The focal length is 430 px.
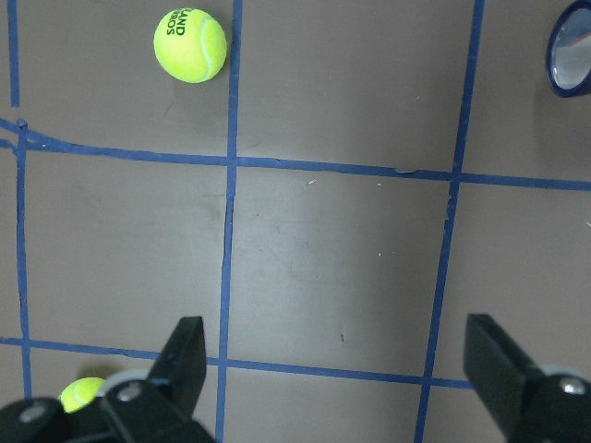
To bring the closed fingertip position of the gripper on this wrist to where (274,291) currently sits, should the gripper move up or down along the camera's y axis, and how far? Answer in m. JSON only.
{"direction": "down", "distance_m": 0.042}

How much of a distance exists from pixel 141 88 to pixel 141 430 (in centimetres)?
43.5

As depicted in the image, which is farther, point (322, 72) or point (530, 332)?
point (530, 332)

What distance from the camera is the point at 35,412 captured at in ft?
0.301

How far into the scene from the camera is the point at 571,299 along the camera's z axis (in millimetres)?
474

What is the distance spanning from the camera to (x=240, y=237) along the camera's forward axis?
47.9 cm

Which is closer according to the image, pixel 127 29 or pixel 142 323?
pixel 127 29

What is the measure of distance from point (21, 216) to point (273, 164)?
0.293 m

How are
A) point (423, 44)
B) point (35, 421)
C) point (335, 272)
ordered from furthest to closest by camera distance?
point (335, 272), point (423, 44), point (35, 421)

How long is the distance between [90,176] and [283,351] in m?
0.292

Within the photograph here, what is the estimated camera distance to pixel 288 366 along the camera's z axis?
505 millimetres

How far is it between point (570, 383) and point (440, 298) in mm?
396

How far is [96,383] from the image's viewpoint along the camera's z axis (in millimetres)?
492

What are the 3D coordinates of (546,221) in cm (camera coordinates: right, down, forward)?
(25.9, 0.1, 46.0)

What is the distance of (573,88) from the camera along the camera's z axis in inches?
15.69

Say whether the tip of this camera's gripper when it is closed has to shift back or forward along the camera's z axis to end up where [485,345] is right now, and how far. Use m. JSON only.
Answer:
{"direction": "back", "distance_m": 0.032}

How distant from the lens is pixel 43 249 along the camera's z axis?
19.39 inches

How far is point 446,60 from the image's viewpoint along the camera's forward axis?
43.5cm

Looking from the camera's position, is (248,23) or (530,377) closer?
(530,377)

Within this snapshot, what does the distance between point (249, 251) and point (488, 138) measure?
0.918 ft

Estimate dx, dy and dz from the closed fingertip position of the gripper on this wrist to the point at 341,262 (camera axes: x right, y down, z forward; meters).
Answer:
(0.031, 0.009, 0.320)

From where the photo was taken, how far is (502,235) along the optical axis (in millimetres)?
465

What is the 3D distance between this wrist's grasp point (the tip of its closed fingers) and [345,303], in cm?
33.5

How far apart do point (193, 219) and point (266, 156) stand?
0.351ft

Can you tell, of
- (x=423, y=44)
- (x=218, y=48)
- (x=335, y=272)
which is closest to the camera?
(x=218, y=48)

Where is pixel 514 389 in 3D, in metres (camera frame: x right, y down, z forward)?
(0.054, 0.043, 0.110)

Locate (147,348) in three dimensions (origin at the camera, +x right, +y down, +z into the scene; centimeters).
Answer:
(-18.4, 15.2, 50.9)
